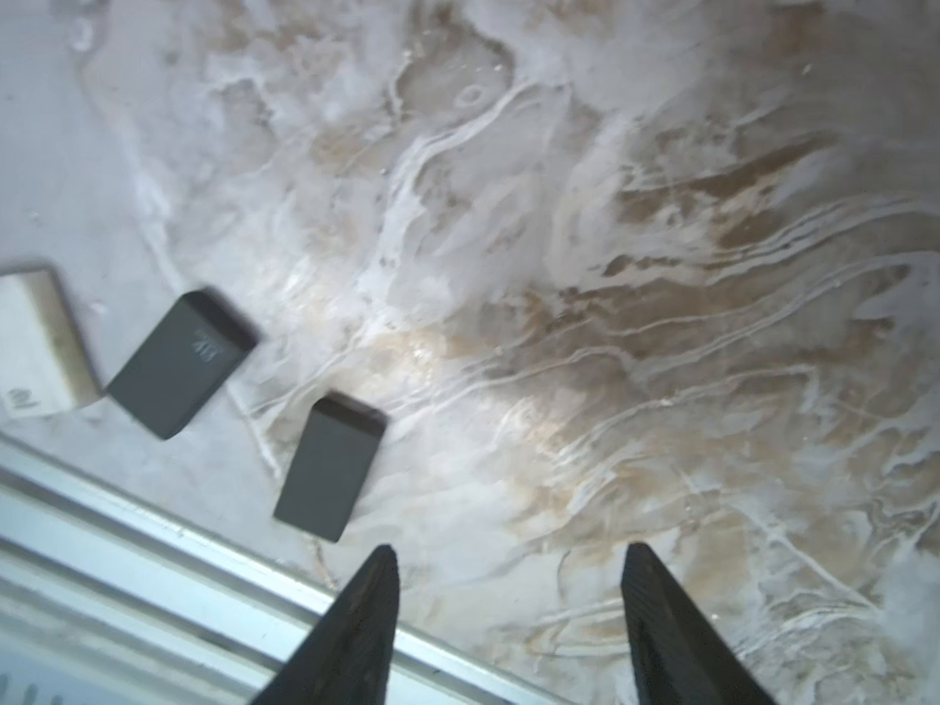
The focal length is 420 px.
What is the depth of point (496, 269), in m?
0.138
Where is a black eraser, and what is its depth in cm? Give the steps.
Pixel: (198, 343)
Endpoints: (134, 416), (226, 310)
Size in the image = √((226 − 134)² + (416 − 310)²) = 140 px
Physical size ≈ 4.6 cm
Distance from the camera = focal length × physical size / size in the image = 420 × 4.6 / 140 = 13.8 cm
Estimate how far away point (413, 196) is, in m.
0.133
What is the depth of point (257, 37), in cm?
12.3
